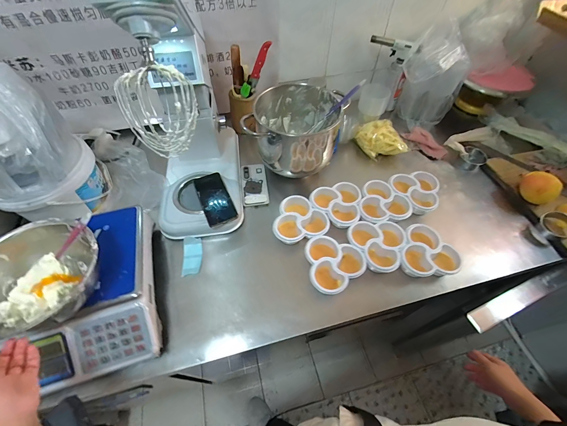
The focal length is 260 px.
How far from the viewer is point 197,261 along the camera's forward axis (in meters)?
0.655

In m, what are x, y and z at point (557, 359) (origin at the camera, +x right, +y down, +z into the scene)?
(1.124, 0.602, 1.075)

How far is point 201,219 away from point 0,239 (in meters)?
0.363

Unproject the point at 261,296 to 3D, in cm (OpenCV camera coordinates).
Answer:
(-5.2, 19.9, 62.3)

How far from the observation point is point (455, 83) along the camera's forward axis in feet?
2.606

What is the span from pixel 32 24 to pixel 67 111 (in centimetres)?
23.6

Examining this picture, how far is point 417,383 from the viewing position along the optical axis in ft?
3.735

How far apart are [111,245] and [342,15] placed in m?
1.053

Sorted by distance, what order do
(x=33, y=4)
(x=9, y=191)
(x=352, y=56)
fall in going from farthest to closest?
(x=352, y=56), (x=33, y=4), (x=9, y=191)

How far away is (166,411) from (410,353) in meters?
1.063

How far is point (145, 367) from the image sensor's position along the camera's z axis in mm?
532

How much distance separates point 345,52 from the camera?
3.414 feet

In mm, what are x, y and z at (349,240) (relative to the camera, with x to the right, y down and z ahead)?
(164, 69, 655)

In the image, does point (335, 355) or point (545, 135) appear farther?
point (335, 355)

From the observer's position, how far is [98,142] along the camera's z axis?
2.665ft

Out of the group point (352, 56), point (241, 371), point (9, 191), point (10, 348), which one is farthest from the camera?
point (241, 371)

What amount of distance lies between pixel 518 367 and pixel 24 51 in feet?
6.882

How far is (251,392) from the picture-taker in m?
1.128

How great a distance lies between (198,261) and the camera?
25.79 inches

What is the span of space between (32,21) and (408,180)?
106.0 centimetres

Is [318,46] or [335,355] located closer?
[318,46]

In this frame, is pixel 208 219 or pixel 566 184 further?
pixel 566 184

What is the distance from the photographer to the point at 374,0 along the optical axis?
2.737ft
